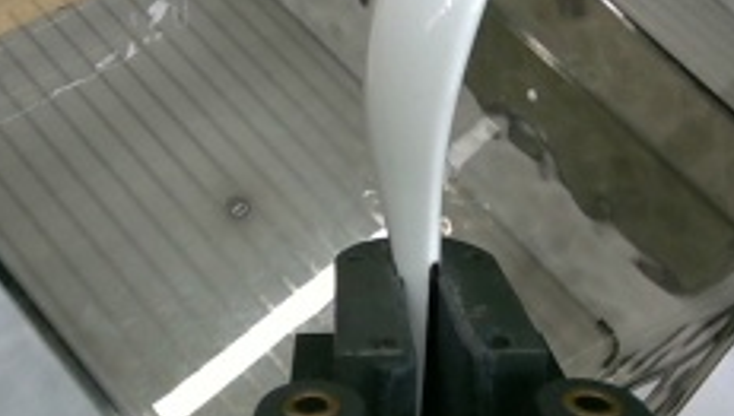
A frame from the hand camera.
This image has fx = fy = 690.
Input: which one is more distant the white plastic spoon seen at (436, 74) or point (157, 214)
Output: point (157, 214)
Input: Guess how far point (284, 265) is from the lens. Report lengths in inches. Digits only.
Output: 9.3
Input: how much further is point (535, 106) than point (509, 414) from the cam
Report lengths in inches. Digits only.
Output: 5.7
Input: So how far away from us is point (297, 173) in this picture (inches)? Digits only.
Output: 10.0
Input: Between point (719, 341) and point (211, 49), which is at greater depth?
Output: point (211, 49)
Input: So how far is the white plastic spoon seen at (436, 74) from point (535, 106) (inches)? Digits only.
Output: 5.3
